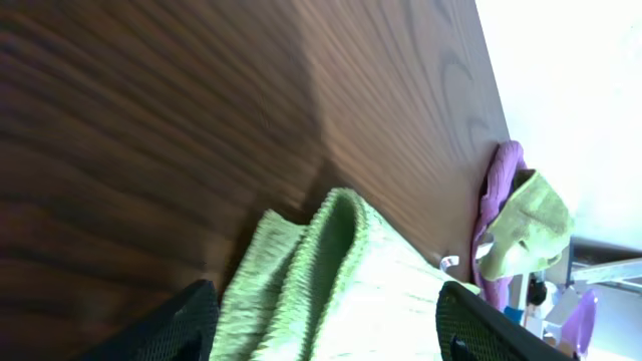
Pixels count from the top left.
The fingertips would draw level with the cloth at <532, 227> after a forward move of two hundred seventy-five millimetres.
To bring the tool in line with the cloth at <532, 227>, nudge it right.
